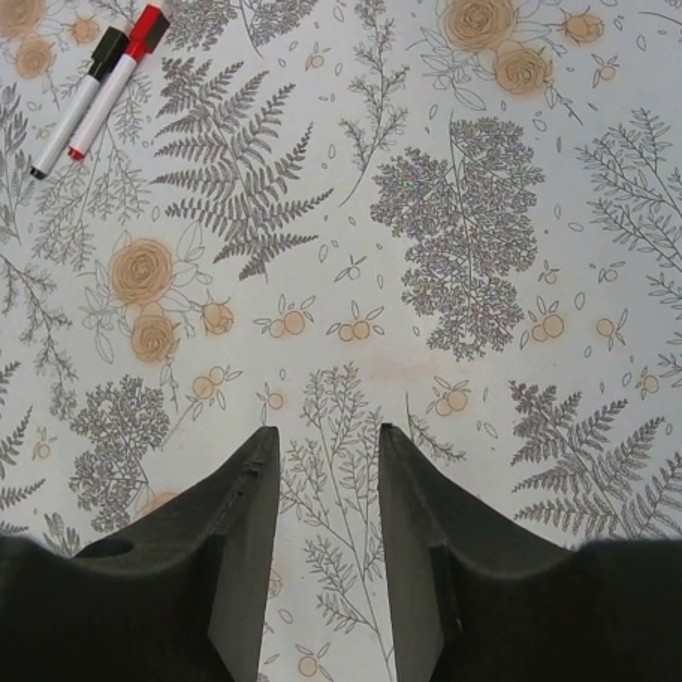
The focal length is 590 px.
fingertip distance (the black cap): 0.329 m
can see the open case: False
